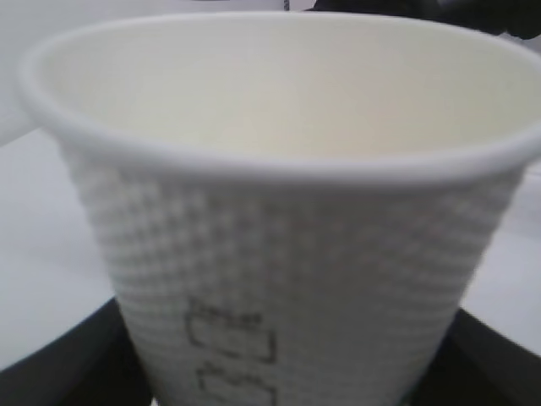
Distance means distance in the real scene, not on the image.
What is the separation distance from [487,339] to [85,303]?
0.27m

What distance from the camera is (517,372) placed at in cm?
6.6

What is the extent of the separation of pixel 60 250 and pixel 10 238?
4.7cm

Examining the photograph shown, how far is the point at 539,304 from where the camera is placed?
285 millimetres

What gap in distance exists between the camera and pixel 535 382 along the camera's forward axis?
0.211 ft

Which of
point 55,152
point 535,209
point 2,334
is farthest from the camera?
point 55,152

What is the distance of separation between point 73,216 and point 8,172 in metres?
0.12

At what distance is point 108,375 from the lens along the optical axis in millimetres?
73

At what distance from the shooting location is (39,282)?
0.30 m

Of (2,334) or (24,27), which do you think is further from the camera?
(24,27)

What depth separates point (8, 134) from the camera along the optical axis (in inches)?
19.40

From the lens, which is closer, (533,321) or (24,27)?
(533,321)

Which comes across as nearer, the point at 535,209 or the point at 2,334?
the point at 2,334

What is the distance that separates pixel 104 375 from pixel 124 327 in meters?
0.01

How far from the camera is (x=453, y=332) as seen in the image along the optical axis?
0.247 ft

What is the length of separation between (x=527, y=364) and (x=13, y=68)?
56.0cm

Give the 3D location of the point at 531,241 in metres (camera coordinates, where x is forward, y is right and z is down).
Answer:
(0.336, 0.209, 0.042)

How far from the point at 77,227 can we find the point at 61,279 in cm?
5.9

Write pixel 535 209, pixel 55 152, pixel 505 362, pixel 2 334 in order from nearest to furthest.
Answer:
pixel 505 362, pixel 2 334, pixel 535 209, pixel 55 152

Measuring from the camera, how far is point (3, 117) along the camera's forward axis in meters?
0.49

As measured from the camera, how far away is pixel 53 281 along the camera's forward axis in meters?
0.30

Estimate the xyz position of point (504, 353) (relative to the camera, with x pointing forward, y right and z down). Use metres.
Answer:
(0.070, 0.039, 0.028)

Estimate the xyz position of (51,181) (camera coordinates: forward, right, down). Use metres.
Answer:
(0.409, -0.213, -0.008)
